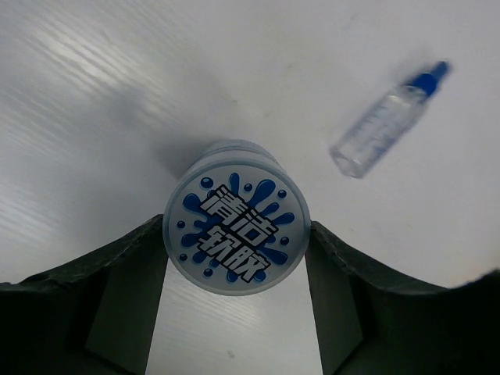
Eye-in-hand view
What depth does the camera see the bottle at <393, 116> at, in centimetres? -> ~24.8 cm
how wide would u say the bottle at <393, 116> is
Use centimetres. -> ~3.5 cm
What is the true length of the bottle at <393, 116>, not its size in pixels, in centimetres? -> ~13.0 cm
